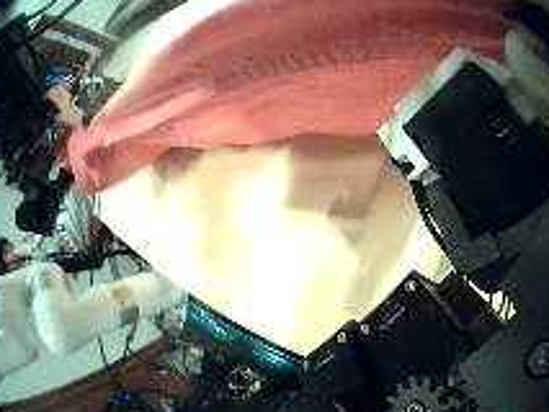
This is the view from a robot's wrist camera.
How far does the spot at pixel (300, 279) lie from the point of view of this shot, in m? It's about 0.258 m away.
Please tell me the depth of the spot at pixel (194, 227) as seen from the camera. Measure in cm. It's roughly 33.5 cm from the lens.
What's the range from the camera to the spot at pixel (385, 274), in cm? Roughly 21.4 cm from the viewpoint.
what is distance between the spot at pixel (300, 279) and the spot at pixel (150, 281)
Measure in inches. ~12.7 in
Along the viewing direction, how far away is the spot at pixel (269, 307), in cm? The camera is 27.6 cm from the spot at pixel (269, 307).
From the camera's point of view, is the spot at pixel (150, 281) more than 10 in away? yes
